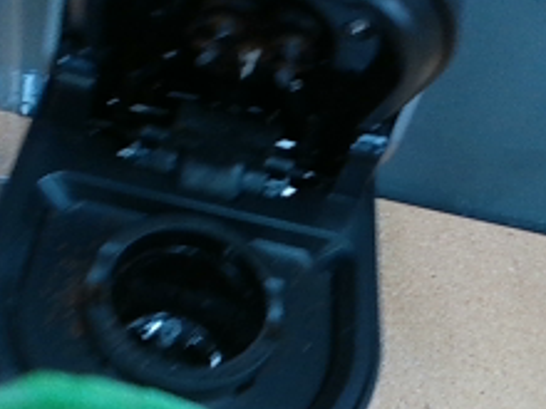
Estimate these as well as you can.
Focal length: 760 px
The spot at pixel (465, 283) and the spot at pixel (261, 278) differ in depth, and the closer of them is the spot at pixel (261, 278).
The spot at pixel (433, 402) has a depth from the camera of five hundred forty-five millimetres.
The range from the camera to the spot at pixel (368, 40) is two hundred six millimetres.
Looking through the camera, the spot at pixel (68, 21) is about two hundred twenty-three millimetres away.
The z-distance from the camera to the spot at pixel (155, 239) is two hundred thirty-two millimetres.
